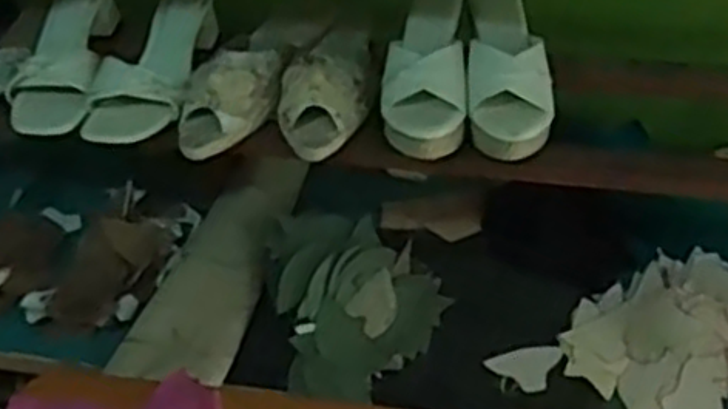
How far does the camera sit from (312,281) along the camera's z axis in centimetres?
113.3

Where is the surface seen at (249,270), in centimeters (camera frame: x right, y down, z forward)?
(-13.2, 7.6, 116.8)

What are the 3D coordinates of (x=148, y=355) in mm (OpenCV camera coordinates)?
(-235, 166, 1117)

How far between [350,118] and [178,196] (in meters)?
0.38

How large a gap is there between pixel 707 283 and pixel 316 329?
0.43 metres

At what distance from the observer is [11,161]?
1392 millimetres

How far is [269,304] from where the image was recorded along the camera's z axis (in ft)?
3.77

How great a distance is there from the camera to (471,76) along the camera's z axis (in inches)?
38.29

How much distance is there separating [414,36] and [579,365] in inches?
15.65

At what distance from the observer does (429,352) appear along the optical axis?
1.12 m

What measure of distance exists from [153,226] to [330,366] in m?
0.30

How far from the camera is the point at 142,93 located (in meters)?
1.06

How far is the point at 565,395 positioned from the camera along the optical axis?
107.7 centimetres

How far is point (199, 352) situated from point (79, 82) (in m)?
0.32

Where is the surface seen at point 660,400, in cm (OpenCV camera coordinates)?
(31.3, 20.6, 104.9)

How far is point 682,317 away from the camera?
1074 millimetres

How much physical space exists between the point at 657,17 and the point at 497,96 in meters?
0.28

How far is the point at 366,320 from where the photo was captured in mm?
1139
